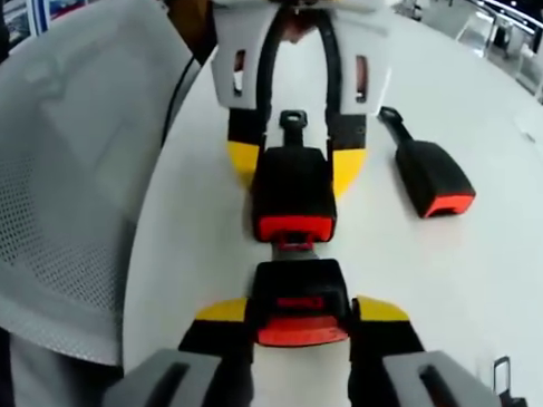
the spot at [195, 249] camera depth:
153 mm
farther from viewpoint the spot at [474, 123] vs the spot at [352, 88]:
the spot at [474, 123]
the spot at [186, 138] camera range:
225 mm
lens-to-spot at [473, 323] distance:
102 mm
more distant: the spot at [425, 18] or the spot at [379, 61]:
the spot at [425, 18]
